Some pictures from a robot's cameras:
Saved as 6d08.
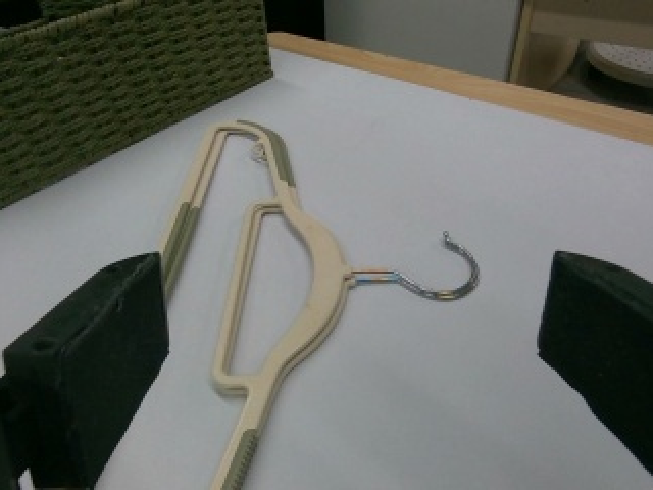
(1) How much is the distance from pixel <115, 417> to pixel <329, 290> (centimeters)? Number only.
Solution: 19.9
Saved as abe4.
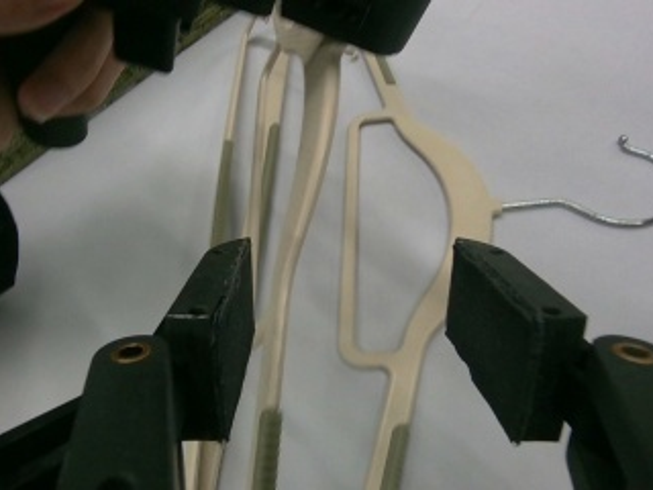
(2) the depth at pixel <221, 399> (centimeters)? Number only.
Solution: 7.4
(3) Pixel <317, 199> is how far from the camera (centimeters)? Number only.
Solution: 23.9
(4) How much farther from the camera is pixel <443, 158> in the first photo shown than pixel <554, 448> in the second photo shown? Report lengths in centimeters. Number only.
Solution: 21.6
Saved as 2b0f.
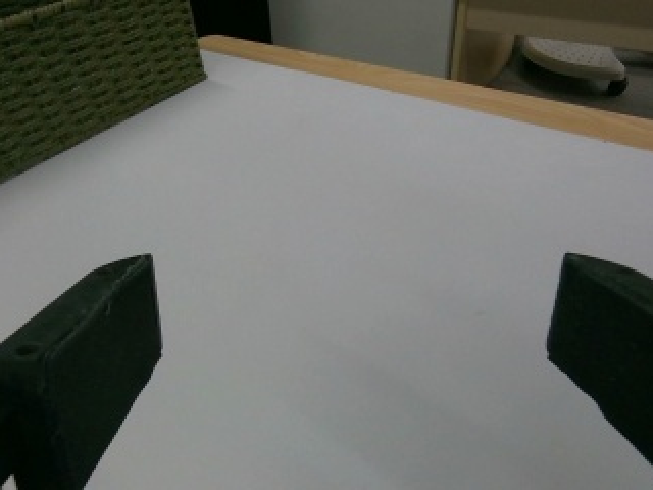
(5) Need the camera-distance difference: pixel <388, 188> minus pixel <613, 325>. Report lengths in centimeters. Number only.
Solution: 26.2
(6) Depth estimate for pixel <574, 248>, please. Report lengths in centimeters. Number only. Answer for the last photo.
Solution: 28.5
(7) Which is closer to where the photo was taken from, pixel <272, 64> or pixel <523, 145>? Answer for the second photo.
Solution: pixel <523, 145>
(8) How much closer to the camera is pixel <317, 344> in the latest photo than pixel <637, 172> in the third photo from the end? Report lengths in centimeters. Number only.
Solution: 8.8
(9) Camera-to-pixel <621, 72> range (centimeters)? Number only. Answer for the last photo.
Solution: 157.7
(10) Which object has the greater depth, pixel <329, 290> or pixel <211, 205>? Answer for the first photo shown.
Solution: pixel <211, 205>
